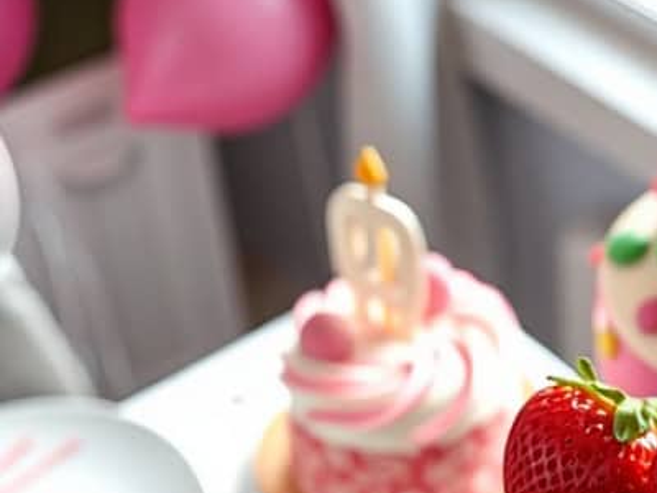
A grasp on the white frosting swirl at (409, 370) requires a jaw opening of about 3.0 inches.
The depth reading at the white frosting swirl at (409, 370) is 34.4 inches.
